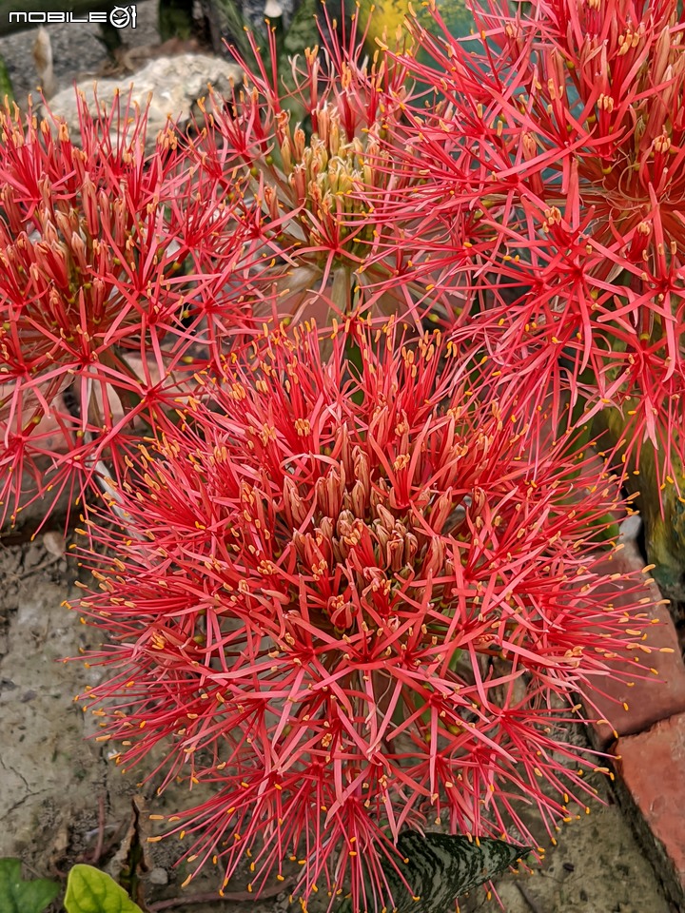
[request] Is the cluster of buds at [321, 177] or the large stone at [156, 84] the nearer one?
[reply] the cluster of buds
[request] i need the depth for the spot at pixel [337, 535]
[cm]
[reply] 40.3 cm
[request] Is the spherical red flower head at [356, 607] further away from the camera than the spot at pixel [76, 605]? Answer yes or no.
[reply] no
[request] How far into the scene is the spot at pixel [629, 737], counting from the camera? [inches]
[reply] 19.2 in
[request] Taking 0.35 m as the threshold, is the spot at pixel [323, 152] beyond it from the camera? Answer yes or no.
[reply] yes
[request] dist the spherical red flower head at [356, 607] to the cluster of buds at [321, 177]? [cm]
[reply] 17.5 cm
